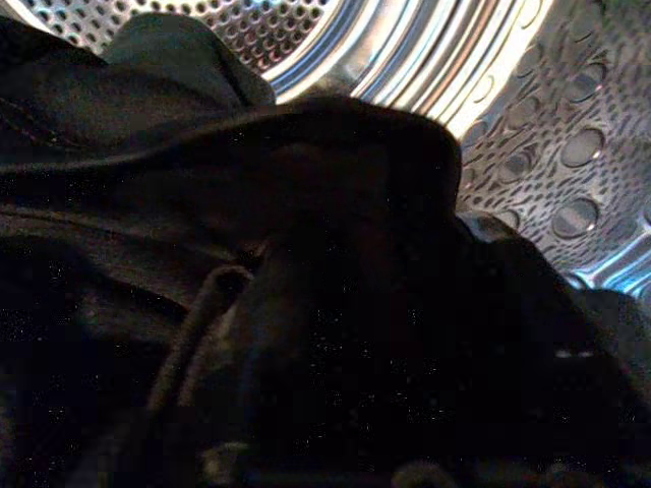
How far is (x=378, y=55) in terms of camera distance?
0.41 meters

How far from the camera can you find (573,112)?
0.37 meters

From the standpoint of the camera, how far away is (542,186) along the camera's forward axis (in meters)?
0.40

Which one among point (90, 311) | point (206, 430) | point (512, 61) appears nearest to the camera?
point (206, 430)

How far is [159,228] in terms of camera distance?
91 millimetres

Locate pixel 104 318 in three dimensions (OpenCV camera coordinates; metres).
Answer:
(-0.046, 0.017, 0.086)

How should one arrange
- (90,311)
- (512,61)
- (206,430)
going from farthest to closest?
(512,61) > (90,311) > (206,430)

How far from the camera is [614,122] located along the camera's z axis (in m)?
0.37

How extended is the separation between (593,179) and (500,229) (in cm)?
38.6

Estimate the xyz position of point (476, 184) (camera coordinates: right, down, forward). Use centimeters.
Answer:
(14.7, -5.3, 40.1)

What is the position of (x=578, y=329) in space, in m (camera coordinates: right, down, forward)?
(0.042, 0.015, 0.067)

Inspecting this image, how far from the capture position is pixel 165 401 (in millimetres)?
64

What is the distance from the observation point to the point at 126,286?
0.09 m

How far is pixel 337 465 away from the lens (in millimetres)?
57

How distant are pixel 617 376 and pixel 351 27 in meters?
0.43

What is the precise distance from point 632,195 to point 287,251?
0.45m

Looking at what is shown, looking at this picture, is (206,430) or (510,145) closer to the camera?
(206,430)

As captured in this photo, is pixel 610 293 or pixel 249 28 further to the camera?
pixel 249 28

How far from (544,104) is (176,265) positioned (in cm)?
38.3

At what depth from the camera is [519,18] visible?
0.34m

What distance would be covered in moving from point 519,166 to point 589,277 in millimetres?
162

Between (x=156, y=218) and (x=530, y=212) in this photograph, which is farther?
(x=530, y=212)

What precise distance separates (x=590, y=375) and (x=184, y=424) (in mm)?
62
